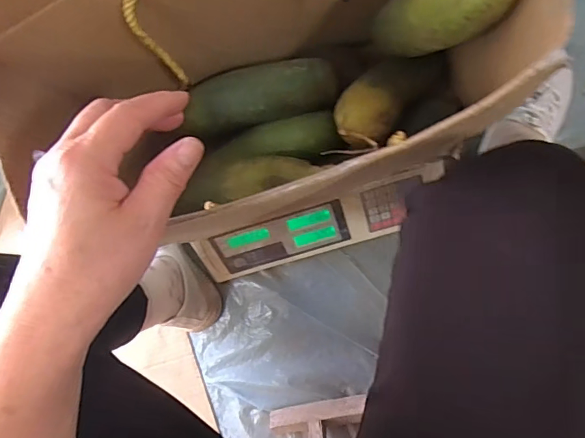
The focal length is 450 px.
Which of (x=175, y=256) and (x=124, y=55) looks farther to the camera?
(x=175, y=256)

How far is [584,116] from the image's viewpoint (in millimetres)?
588

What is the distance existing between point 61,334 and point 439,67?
0.427 m

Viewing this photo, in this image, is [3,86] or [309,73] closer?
[3,86]

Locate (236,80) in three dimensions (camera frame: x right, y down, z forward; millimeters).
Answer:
(-54, -131, 435)

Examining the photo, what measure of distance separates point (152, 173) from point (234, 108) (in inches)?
9.09

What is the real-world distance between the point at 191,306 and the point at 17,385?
15.50 inches

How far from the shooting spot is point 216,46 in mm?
427

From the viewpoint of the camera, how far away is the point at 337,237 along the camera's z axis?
61.2 cm

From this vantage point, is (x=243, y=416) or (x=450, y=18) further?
(x=243, y=416)

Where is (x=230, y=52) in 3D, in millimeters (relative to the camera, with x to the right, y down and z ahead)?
(-60, -161, 443)

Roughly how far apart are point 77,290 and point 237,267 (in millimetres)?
416

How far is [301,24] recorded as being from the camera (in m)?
0.431

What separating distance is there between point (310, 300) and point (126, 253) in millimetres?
445

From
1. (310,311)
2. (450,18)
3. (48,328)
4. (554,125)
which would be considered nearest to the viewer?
(48,328)

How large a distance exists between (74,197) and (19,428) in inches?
4.61

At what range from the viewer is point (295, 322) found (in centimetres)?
64.0

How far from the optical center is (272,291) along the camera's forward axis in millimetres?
636

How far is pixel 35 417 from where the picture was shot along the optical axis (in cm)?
21.7

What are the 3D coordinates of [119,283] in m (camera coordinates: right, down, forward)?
(-0.086, 0.032, 0.222)

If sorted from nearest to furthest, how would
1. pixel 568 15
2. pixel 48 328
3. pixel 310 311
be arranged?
pixel 48 328 < pixel 568 15 < pixel 310 311

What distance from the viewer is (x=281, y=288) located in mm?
636

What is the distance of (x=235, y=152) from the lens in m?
0.480
